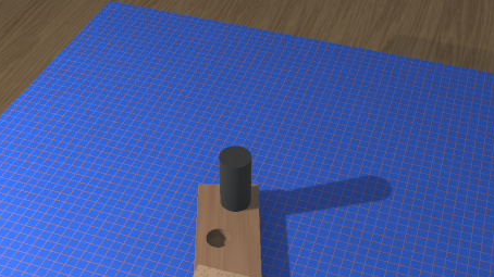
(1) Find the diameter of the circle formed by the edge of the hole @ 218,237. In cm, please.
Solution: 2
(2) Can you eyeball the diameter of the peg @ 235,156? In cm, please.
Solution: 3
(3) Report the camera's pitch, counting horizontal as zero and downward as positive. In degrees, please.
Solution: 41
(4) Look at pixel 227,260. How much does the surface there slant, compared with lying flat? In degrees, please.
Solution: 0
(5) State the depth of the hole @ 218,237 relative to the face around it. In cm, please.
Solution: 1
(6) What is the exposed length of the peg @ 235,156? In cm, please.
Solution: 5
